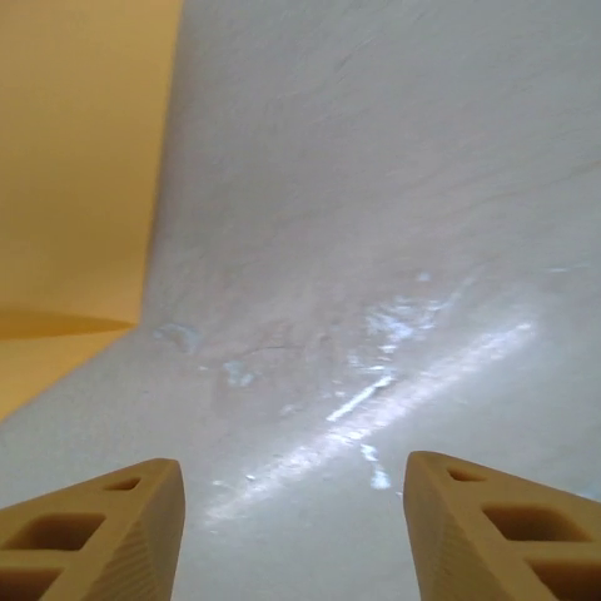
| the paper at (x=28, y=105) lateral displacement relative to the gripper | 78 mm left |
| forward gap from the fingertips along the gripper's axis to the paper at (x=28, y=105) | 85 mm |
| Cam-frame fingertip up/down to face the paper at (x=28, y=105) | up |
